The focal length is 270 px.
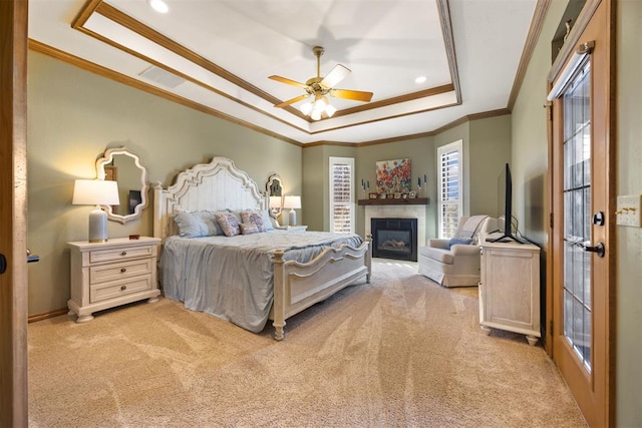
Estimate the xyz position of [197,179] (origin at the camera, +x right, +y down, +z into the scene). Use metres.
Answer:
(-1.91, -0.52, 4.16)

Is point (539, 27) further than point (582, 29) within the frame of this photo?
Yes

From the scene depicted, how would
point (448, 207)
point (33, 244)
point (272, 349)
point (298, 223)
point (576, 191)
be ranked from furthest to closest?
point (298, 223) → point (448, 207) → point (33, 244) → point (272, 349) → point (576, 191)

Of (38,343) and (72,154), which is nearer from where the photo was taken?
(38,343)

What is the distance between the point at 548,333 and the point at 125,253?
4084 millimetres

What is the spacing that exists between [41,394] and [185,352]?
805 millimetres

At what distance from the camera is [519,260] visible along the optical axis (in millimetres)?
2268

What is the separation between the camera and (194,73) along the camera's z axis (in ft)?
11.2

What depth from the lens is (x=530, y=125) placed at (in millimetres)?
2883

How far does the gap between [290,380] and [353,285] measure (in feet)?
7.58

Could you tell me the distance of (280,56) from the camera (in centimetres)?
328

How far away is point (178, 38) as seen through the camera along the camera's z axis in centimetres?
294

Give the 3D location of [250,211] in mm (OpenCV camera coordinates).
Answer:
(-1215, -34, 4652)

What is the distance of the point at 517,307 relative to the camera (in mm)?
2279

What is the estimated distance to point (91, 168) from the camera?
3131mm

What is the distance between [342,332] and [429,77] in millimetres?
3587

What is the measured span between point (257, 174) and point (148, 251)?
2575mm

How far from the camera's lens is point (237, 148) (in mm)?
4953

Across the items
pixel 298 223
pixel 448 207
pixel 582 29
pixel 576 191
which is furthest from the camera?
pixel 298 223

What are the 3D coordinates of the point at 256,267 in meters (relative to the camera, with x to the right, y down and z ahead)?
(-0.61, 0.50, 2.55)

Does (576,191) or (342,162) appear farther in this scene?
(342,162)

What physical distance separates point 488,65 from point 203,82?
11.4ft

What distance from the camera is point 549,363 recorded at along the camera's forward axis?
1.98m
